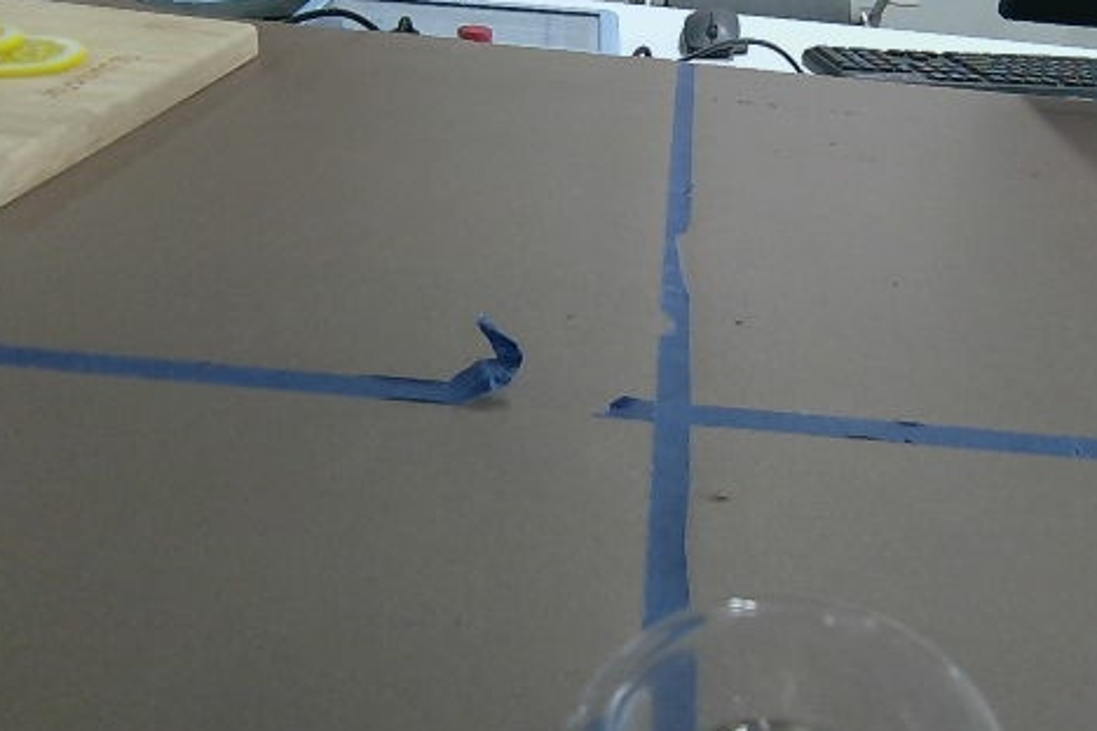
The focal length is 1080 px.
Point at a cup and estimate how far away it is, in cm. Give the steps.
Pixel: (744, 706)
Edges: (577, 707), (988, 707)
Apparent size = 988 - 577 = 411 px
Physical size ≈ 7.9 cm
Depth = focal length * physical size / apparent size = 1080 * 7.9 / 411 = 20.8 cm
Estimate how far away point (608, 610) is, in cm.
22.9
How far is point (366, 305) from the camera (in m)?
0.343
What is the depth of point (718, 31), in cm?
112.4
